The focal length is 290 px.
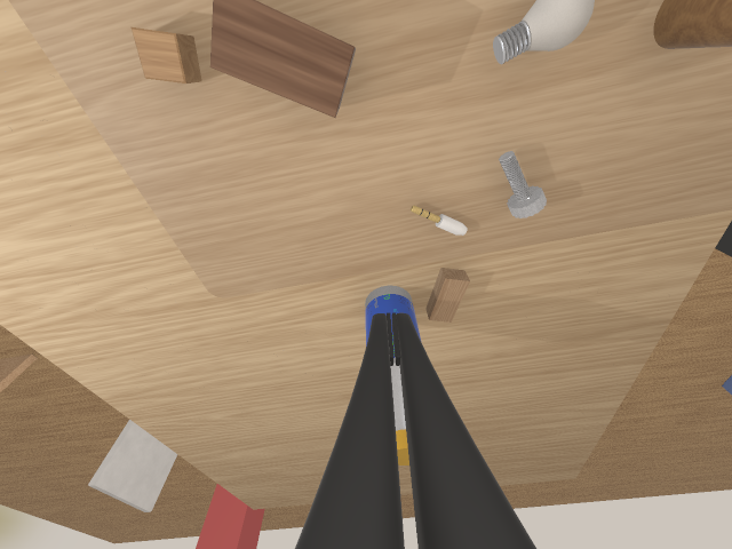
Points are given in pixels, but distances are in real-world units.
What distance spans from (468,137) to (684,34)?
13.5 centimetres

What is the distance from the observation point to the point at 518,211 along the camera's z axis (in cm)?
25.1

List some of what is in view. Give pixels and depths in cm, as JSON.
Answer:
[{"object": "bulb", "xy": [544, 28], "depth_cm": 17.4}, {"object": "block", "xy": [279, 54], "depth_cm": 15.9}, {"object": "cube", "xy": [167, 56], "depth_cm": 18.1}, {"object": "bolt", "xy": [523, 196], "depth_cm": 24.7}, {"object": "plug", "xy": [442, 221], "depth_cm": 26.7}]

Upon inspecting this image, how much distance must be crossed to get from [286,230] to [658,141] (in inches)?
13.04

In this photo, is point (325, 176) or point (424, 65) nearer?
point (424, 65)

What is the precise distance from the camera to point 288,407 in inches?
18.84

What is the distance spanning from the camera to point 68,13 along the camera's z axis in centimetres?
18.7

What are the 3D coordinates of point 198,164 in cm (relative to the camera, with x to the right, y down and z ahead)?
(-14.2, -9.3, 24.5)

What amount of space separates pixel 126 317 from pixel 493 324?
45.4 centimetres

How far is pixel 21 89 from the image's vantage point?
21.3 centimetres

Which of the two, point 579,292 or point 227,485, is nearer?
point 579,292

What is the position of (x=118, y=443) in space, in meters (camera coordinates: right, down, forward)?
(-1.154, 0.786, 1.350)

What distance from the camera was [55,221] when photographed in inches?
10.81

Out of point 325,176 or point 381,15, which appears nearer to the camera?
point 381,15

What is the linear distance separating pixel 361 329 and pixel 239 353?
0.173m

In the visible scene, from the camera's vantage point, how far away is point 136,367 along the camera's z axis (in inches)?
16.06

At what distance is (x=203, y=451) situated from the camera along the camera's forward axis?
0.566 m

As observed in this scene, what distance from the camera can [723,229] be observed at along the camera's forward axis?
29.5cm
